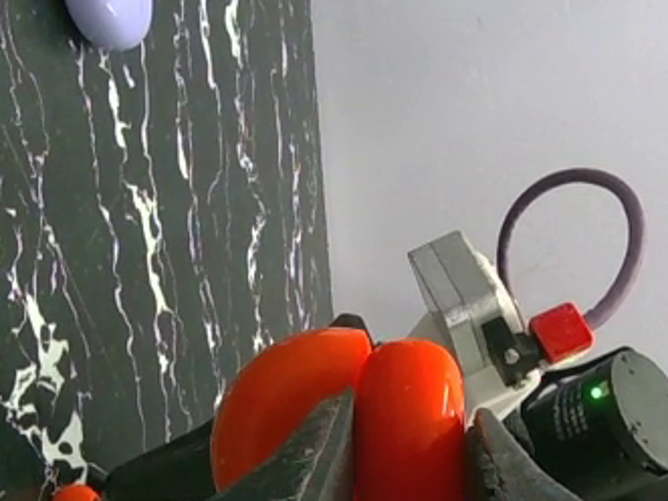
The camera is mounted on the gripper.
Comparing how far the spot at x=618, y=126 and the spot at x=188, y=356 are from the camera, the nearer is the spot at x=188, y=356.
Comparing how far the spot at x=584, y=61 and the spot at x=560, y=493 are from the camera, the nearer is the spot at x=560, y=493.
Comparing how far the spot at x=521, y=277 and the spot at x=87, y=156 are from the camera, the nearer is the spot at x=87, y=156.
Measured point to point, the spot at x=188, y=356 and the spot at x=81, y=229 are twelve centimetres apart.
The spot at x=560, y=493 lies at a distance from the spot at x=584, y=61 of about seventy-one centimetres.
